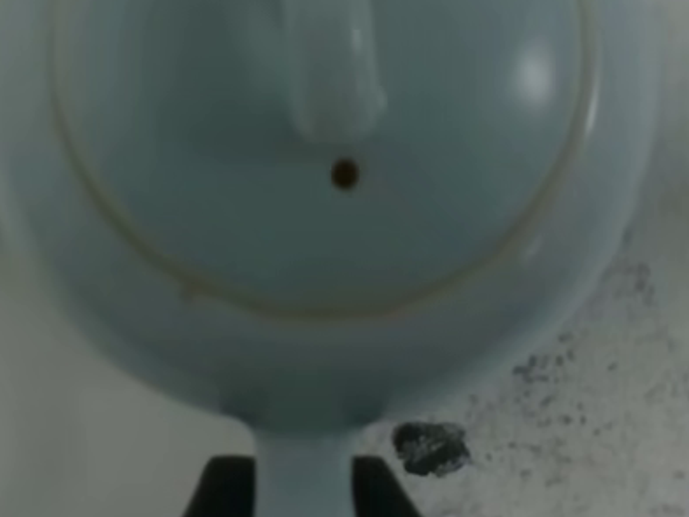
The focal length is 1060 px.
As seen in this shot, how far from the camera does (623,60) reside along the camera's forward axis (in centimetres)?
16.4

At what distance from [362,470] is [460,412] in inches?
2.39

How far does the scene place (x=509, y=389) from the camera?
6.74 inches

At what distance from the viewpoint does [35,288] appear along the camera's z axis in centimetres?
17.2

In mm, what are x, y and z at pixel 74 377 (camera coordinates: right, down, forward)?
(-45, 20, 176)

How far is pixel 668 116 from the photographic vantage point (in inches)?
6.52

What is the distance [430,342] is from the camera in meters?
0.16

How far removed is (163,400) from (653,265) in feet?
0.27

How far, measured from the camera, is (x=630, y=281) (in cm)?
16.8

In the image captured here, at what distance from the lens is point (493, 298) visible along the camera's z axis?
16.3cm

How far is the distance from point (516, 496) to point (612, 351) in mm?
28

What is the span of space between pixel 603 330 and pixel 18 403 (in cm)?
9.6

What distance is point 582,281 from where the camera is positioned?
0.17 meters

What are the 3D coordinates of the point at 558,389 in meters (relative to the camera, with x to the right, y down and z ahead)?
(0.034, 0.021, 0.171)
